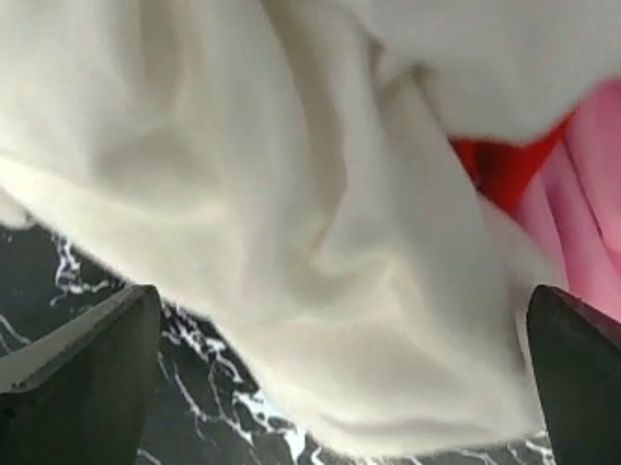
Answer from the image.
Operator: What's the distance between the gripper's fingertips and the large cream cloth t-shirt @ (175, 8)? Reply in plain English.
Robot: Right now, the large cream cloth t-shirt @ (175, 8) is 6.6 cm from the gripper tips.
